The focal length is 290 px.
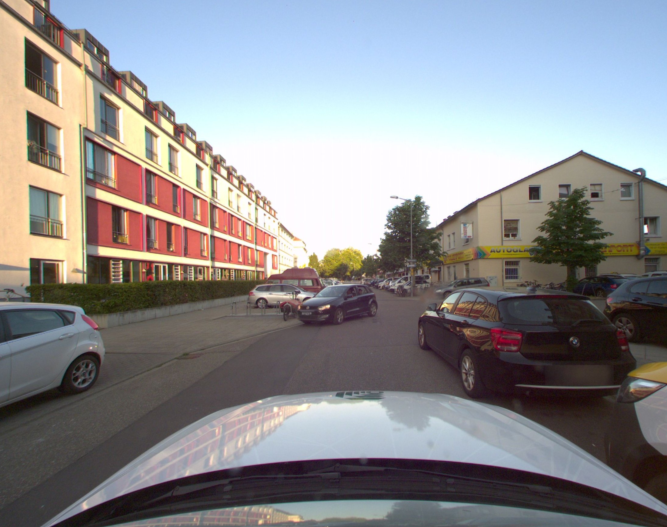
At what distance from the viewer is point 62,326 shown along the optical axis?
4.71 m

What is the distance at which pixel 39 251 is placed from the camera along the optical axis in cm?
1587

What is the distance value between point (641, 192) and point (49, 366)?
1420 inches

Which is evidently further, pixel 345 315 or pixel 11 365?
pixel 345 315

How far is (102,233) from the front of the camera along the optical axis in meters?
19.8

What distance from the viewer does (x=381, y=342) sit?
7092 mm

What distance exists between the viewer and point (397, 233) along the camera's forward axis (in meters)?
27.4

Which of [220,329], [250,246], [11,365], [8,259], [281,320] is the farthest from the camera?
[250,246]

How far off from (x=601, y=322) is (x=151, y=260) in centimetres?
2705

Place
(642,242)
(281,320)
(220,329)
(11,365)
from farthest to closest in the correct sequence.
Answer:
(642,242), (281,320), (220,329), (11,365)

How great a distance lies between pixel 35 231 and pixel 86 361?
1578 cm

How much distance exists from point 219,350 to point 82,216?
55.0 feet

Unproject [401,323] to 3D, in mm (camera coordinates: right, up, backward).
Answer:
(2387, -2055, -9955)

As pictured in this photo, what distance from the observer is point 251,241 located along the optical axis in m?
46.7

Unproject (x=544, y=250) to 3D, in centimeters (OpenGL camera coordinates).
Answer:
(1501, 94, -1982)

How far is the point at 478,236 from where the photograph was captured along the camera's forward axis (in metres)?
24.3

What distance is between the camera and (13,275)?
14.7 m

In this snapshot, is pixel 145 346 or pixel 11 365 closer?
pixel 11 365

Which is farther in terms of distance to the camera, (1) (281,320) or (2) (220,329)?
(1) (281,320)

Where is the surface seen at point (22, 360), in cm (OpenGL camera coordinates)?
(-393, -123, -399)

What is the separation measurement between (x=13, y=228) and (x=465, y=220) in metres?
30.3

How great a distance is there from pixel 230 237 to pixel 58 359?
36.0 m

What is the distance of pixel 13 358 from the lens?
3932 millimetres
